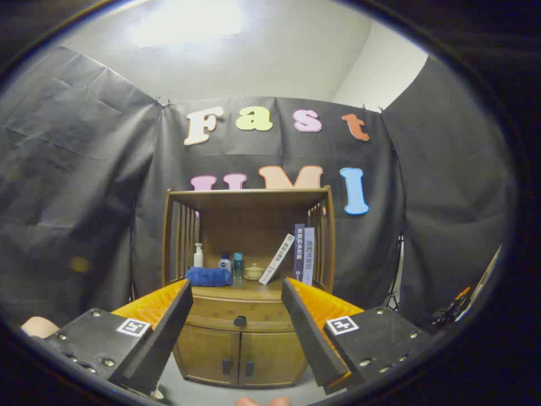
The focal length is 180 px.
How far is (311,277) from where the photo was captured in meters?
0.572

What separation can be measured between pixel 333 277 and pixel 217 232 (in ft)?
2.036

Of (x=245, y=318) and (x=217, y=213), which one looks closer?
(x=245, y=318)

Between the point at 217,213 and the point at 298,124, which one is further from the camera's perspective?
the point at 298,124

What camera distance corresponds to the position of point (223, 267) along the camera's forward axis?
0.785 meters

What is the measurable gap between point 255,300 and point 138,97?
1.738m

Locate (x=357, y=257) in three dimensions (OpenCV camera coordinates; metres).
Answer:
(0.494, 0.334, 0.909)

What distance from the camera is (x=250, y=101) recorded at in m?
1.317

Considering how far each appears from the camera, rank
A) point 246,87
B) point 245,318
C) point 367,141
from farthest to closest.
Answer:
point 246,87, point 367,141, point 245,318

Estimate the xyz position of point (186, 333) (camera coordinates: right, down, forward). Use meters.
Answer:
(-0.246, 0.477, 0.394)

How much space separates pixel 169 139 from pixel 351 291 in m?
1.601

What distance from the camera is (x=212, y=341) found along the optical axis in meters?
0.392

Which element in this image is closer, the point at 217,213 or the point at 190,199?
the point at 190,199

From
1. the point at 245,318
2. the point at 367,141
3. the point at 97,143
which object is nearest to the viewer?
the point at 245,318

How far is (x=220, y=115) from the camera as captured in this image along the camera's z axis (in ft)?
4.054

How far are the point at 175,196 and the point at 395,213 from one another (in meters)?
1.249

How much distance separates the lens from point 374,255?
91.9cm

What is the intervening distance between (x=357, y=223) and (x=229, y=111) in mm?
1265

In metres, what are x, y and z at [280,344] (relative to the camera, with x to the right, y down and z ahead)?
(0.055, 0.483, 0.397)

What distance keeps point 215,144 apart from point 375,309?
1.246 meters

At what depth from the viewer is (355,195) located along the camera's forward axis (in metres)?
1.036

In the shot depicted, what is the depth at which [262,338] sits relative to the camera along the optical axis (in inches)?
16.07

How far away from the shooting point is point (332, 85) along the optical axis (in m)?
1.586
